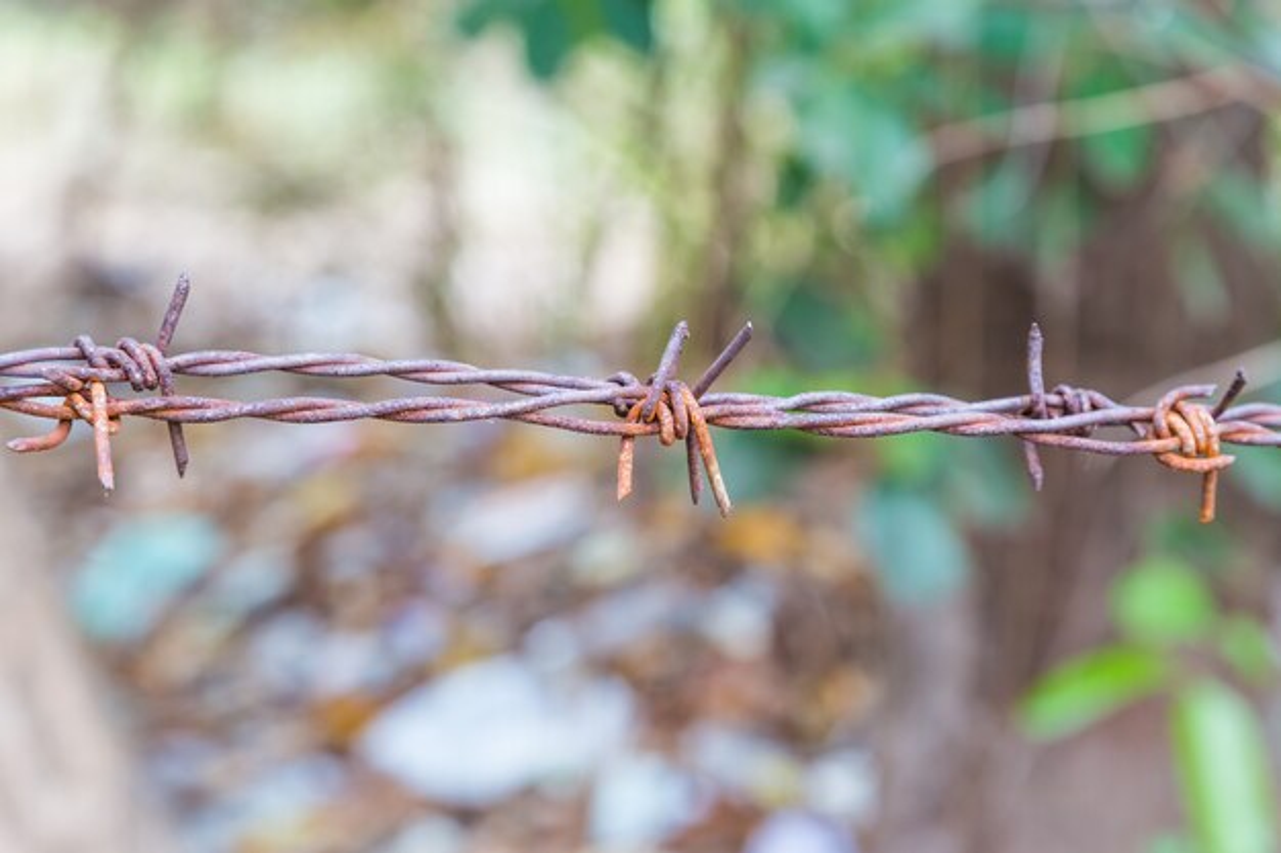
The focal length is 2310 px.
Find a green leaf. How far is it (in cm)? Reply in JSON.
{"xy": [1091, 690], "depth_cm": 63.7}
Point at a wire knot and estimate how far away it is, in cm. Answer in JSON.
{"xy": [674, 416], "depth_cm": 42.8}
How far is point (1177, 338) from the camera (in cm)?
80.0
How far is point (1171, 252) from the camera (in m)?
0.793
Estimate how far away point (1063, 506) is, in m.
0.831
